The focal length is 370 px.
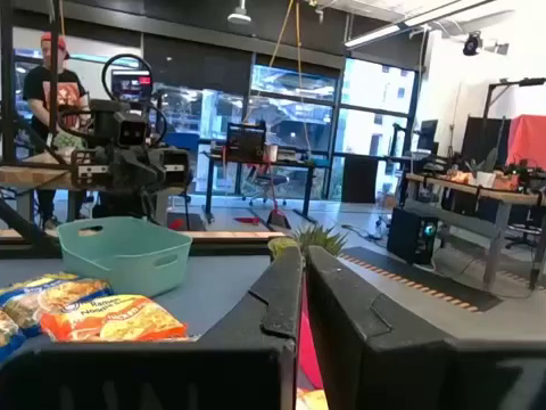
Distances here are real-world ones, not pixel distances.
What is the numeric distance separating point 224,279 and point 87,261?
0.697 ft

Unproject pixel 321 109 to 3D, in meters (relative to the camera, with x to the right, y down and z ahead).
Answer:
(0.608, -1.194, 4.690)

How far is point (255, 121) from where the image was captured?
4.481m

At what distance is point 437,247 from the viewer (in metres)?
3.997

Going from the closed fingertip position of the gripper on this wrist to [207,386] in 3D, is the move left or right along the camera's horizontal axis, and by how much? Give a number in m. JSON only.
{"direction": "left", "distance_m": 0.018}

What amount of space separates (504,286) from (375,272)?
1103 mm

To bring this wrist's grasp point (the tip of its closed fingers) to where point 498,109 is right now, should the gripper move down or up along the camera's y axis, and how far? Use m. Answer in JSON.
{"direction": "up", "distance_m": 0.959}

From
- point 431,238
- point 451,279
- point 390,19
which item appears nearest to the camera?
point 451,279

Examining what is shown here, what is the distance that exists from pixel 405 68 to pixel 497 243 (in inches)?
111.47

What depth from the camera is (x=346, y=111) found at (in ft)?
15.815

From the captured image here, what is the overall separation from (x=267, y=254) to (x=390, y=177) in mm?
4593

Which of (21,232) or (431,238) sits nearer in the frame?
(21,232)

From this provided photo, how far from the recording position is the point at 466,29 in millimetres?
4322

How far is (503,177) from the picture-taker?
9.574 feet

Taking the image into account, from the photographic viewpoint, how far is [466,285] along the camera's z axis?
307.0 centimetres

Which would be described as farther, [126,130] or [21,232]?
[21,232]

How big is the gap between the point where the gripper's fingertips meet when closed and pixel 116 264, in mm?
477

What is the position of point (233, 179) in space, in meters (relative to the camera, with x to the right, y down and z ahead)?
(-0.472, -0.309, 4.514)

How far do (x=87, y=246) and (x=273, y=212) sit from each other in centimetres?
357.3

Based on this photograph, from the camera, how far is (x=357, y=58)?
4.719 meters

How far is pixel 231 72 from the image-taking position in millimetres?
4262

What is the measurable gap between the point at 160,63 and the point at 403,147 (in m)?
3.105

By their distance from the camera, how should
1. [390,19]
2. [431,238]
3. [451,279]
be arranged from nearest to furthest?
[451,279] → [431,238] → [390,19]

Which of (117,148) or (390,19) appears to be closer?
(117,148)

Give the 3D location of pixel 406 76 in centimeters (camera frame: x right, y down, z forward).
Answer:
(179.2, -171.5, 496.9)

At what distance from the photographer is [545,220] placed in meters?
3.189

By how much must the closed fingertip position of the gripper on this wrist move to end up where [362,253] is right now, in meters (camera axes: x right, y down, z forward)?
(0.842, 0.443, 3.457)
